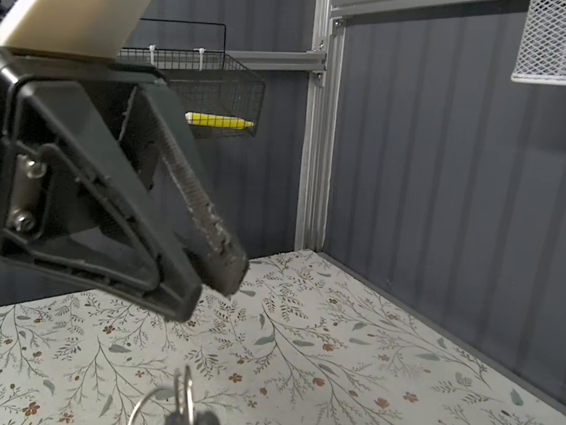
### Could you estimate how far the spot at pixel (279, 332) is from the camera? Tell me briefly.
Approximately 66 centimetres.

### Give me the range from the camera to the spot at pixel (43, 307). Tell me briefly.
The camera is 63 centimetres from the spot at pixel (43, 307).

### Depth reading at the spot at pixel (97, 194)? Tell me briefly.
Its depth is about 12 centimetres.

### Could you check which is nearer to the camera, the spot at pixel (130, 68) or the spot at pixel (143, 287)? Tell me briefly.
The spot at pixel (143, 287), by the look of it.

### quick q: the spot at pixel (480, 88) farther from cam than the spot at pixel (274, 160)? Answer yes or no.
No.

